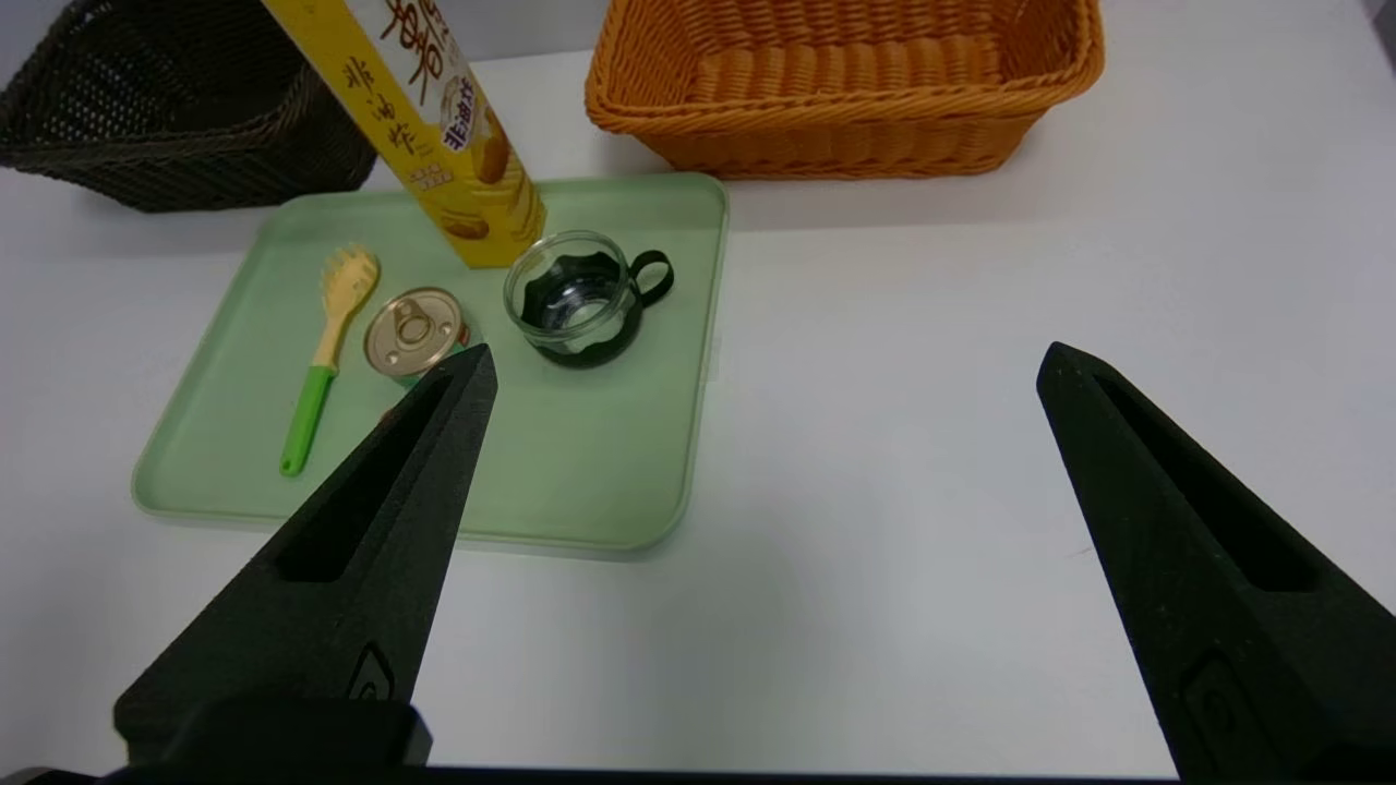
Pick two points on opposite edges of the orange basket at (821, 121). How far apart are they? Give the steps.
Real span ≈ 27.9 cm
Edges: (586, 89), (1086, 89)
Span in pixels = 1086 − 586 = 500 px
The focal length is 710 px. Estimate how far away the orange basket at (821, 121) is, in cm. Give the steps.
Distance = focal length × real span / span in pixels = 710 × 27.9 / 500 = 39.6 cm
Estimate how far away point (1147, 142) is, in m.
0.440
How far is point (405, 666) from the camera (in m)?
0.082
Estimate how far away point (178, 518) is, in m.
0.444
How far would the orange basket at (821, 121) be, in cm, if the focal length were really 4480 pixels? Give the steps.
Distance = focal length × real span / span in pixels = 4480 × 27.9 / 500 = 250.0 cm
